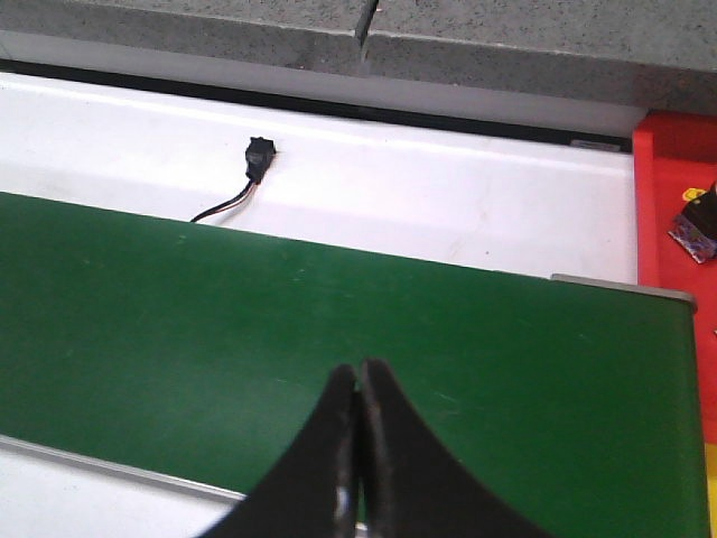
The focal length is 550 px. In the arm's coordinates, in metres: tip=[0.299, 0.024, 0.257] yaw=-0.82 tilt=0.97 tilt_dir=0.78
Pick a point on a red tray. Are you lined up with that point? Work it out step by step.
Red tray: pixel (676, 145)
Going straight down, the gripper lands at: (385, 536)
Error right in the image ≈ 0.235 m
Error up in the image ≈ 0.273 m
Image right, in the arm's axes = (cos(yaw), sin(yaw)) = (cos(-0.82), sin(-0.82)) = (0.682, -0.731)
Image up, in the arm's axes = (-sin(yaw), cos(yaw)) = (0.731, 0.682)
Move = error right * image right + error up * image up = 0.235 * (0.682, -0.731) + 0.273 * (0.731, 0.682) = (0.360, 0.014) m
Target = tip + move = (0.299, 0.024) + (0.360, 0.014) = (0.659, 0.038) m
Distance to move = sqrt(0.360^2 + 0.014^2) = 0.360 m
Lined up (within 0.02 m)? 0.360 >= 0.02, so no
